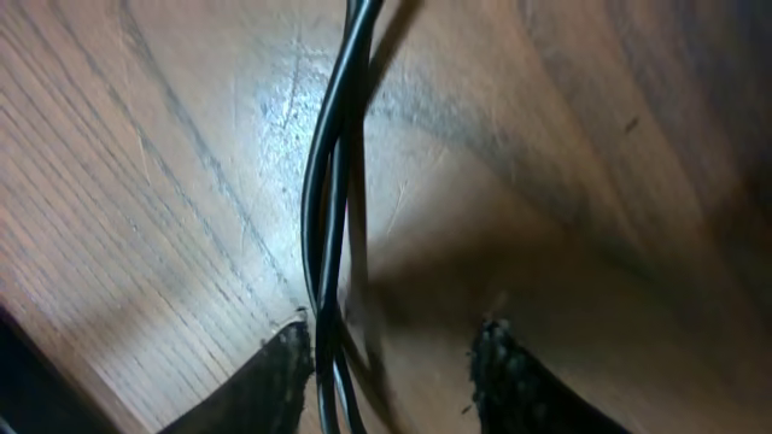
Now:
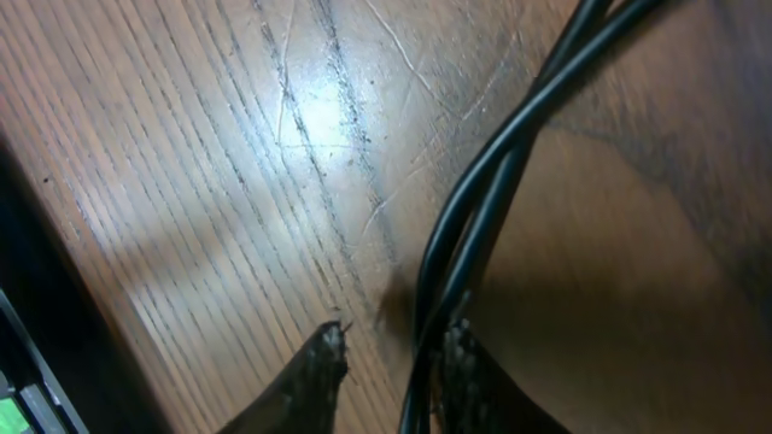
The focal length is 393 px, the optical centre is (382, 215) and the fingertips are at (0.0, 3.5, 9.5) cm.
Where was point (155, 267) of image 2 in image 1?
[102, 334]
